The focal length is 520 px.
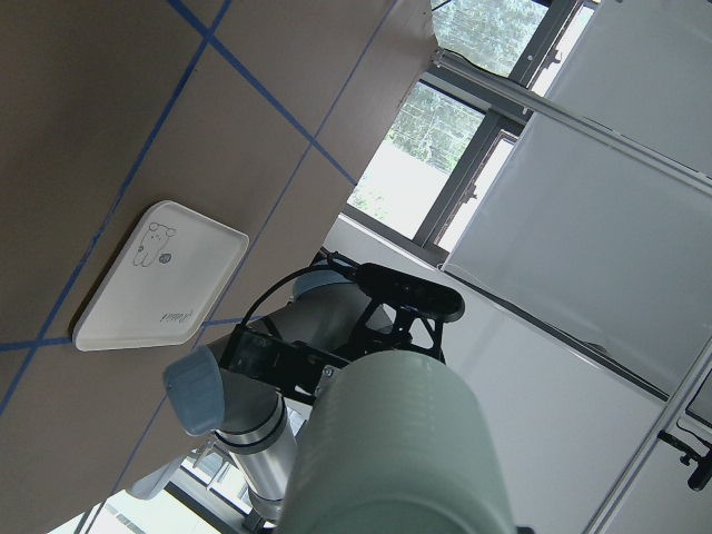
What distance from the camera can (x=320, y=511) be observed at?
0.523 ft

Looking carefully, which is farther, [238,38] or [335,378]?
[238,38]

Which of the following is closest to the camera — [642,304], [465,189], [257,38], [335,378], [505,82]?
[335,378]

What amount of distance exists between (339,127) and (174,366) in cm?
69.4

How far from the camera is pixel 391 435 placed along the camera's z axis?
173 mm

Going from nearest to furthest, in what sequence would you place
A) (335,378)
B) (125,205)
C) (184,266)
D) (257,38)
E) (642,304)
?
(335,378) < (125,205) < (257,38) < (184,266) < (642,304)

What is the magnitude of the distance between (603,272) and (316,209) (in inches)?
68.38

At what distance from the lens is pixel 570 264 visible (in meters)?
2.427

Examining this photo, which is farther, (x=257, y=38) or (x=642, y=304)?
(x=642, y=304)

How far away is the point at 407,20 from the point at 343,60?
242 millimetres

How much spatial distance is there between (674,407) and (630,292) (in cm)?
132.7

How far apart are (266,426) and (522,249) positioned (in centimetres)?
218.6

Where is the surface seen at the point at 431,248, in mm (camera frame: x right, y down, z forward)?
(397, -109, 2729)

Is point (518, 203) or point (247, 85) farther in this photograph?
point (518, 203)

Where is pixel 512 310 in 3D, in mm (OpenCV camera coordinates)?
(754, 201, 2493)

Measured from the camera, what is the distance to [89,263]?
603 millimetres

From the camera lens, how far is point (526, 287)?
8.130 ft

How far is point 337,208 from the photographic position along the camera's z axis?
1.315m

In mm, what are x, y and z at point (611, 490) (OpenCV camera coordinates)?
(598, 518, 1206)

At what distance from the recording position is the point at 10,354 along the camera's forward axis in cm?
57.0

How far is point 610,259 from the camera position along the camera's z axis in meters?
2.382

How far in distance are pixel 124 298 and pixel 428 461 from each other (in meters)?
0.636

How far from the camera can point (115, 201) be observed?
0.584 metres
